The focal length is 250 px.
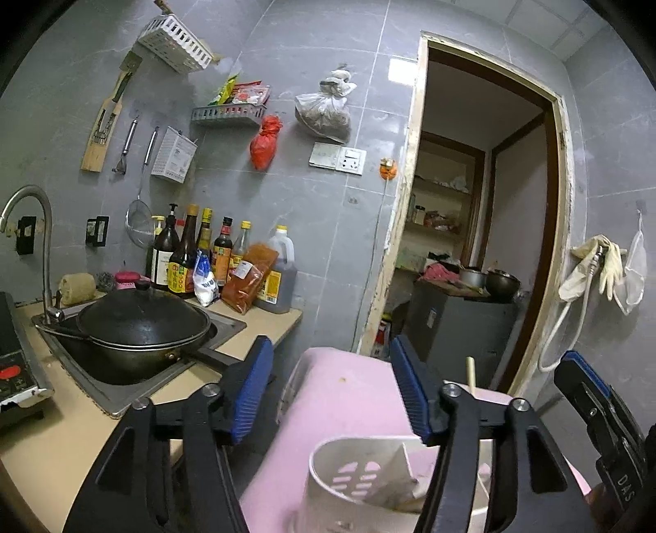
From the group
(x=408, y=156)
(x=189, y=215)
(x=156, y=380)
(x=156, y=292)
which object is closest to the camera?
(x=156, y=380)

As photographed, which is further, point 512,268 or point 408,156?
point 512,268

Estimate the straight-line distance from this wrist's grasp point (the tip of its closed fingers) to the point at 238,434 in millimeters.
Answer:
73

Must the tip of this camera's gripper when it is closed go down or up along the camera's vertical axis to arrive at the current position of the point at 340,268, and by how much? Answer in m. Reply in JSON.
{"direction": "up", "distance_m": 0.061}

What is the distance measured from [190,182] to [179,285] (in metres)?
0.430

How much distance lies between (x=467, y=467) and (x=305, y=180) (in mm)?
808

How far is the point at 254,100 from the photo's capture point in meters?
0.661

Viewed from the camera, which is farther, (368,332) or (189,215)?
(368,332)

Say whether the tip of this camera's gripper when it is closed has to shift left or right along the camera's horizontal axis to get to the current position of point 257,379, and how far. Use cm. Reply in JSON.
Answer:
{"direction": "left", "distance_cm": 2.9}

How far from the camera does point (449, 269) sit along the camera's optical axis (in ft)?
5.824

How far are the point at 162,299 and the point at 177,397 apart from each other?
24.5 centimetres

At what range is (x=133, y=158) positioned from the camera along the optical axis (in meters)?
0.497

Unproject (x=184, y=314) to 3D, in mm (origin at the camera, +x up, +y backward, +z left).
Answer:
(-76, -446, 293)

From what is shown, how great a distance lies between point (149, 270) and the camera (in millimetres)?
662

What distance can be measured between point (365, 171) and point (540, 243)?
1.039m

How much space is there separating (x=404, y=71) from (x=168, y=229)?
98.1cm

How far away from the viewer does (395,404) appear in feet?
1.218

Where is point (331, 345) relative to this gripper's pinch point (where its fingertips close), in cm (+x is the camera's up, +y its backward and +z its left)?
(-19.5, -68.8, -0.8)

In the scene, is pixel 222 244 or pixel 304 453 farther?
pixel 222 244

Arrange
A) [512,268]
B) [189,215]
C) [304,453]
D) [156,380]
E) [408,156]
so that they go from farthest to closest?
[512,268] → [408,156] → [189,215] → [156,380] → [304,453]

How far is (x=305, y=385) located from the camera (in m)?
0.399

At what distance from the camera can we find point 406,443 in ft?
0.502

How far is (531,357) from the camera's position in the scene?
0.736 m

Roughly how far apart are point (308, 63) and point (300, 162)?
446mm

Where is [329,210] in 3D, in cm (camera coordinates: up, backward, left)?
(20.7, -76.5, 0.0)

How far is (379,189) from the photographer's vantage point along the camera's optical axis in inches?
29.24

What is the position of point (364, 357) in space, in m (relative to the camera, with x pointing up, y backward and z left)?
(-0.173, -0.519, -0.075)
